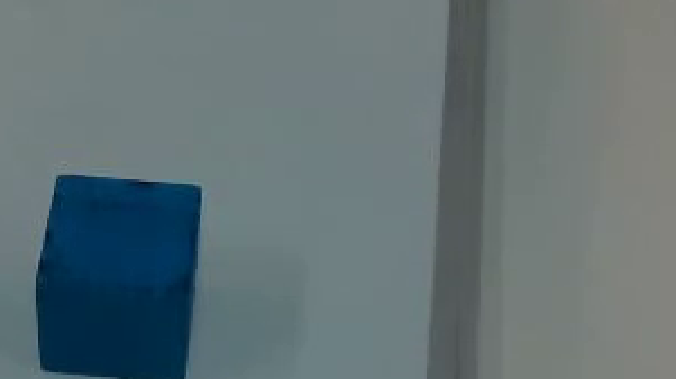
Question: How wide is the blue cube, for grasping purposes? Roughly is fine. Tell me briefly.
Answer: About 2 inches, judging by the image.

